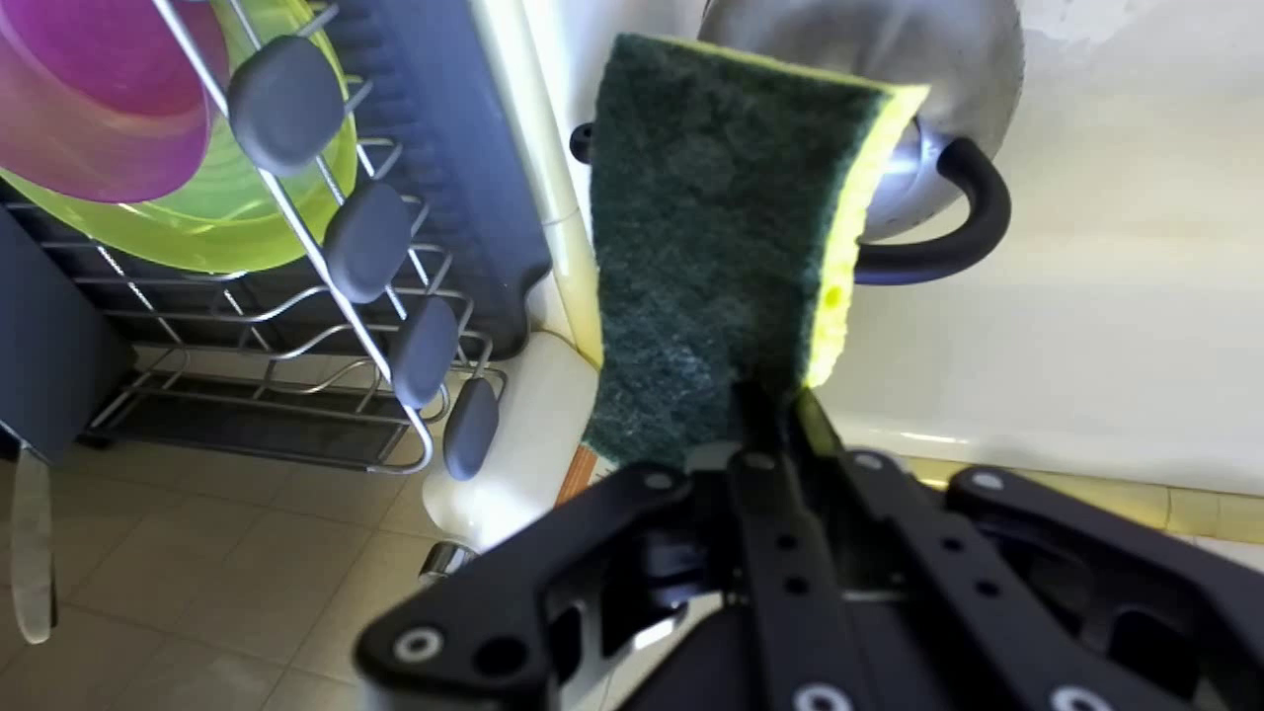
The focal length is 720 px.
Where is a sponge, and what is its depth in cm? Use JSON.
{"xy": [744, 139], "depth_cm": 13.6}
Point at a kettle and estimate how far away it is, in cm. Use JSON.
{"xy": [941, 42], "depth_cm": 35.9}
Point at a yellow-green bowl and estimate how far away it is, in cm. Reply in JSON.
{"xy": [212, 228], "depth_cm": 38.2}
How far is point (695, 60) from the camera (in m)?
0.134
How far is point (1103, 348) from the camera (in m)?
0.495
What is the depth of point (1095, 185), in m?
0.485
